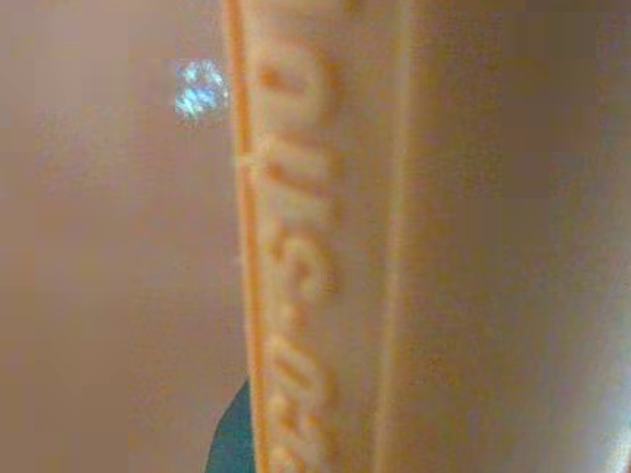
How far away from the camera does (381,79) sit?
48mm

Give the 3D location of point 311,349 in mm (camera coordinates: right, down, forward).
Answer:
(0, 11, 60)

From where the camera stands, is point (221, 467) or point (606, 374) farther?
point (221, 467)

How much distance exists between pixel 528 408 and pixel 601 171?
0.072ft

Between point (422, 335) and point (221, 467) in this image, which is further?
point (221, 467)

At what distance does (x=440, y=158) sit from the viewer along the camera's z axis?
0.05 m

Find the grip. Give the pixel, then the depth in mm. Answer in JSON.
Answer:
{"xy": [433, 254], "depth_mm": 50}

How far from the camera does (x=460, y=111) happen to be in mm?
46

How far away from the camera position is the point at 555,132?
45mm

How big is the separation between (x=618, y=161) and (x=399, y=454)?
3.3 cm

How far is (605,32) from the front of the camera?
0.138 feet

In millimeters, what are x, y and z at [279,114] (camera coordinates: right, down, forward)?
(-3, -11, 54)

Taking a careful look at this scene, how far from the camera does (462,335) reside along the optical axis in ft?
0.17

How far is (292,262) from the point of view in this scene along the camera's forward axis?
0.06 m

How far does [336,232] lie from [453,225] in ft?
0.04

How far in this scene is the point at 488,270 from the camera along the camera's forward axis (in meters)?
0.05
